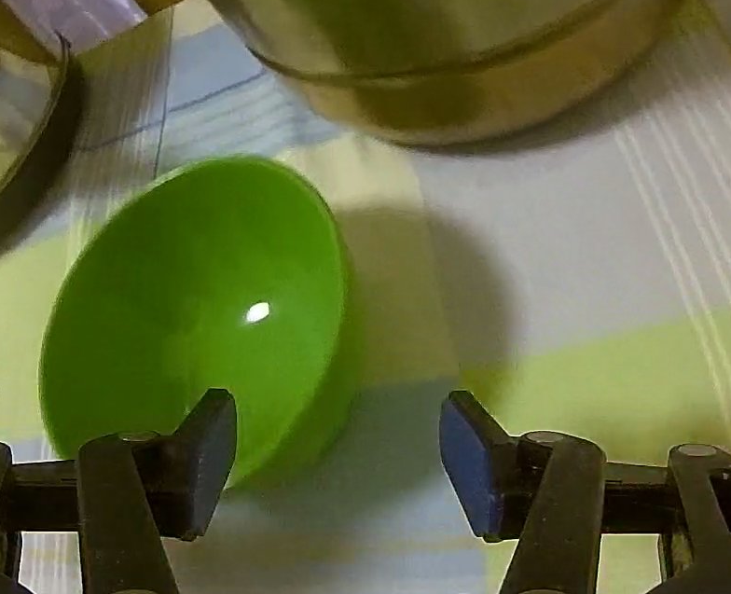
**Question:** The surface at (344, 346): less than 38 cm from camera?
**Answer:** yes

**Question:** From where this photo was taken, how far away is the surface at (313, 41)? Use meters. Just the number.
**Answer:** 0.26

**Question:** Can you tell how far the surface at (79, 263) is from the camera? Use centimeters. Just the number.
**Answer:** 30

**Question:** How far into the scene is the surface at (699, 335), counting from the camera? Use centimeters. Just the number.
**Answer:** 25

